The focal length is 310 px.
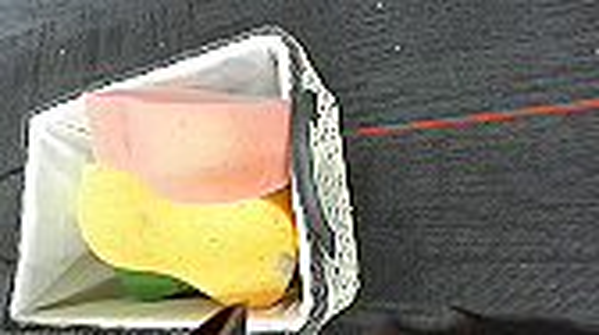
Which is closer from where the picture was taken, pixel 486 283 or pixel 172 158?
pixel 172 158

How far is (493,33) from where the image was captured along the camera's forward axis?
0.388 meters

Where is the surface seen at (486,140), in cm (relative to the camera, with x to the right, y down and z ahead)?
(23.3, -3.5, 36.9)

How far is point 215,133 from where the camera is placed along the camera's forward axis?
0.621ft

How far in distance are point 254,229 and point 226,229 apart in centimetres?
2.6

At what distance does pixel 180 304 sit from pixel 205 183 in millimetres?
230

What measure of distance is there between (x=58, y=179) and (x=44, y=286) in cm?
13.8

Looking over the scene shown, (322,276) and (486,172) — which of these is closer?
(322,276)

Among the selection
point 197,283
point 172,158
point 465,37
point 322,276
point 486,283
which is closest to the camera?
point 172,158

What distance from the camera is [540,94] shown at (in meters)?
0.358

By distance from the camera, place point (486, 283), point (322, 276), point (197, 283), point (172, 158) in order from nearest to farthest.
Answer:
point (172, 158) < point (322, 276) < point (197, 283) < point (486, 283)

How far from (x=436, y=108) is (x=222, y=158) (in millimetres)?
313

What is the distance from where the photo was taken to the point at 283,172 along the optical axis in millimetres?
233

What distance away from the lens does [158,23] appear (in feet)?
1.988

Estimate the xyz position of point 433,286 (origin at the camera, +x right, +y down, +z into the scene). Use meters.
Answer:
(0.166, 0.136, 0.362)

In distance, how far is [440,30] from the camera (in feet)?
1.353

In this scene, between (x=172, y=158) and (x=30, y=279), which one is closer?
(x=172, y=158)

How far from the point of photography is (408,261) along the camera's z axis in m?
0.376

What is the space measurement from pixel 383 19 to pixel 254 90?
228mm

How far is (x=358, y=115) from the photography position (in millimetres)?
431

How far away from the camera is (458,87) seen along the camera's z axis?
0.392 metres

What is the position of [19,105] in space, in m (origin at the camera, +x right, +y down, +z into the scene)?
(-0.631, -0.152, 0.718)

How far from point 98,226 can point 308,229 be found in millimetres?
216
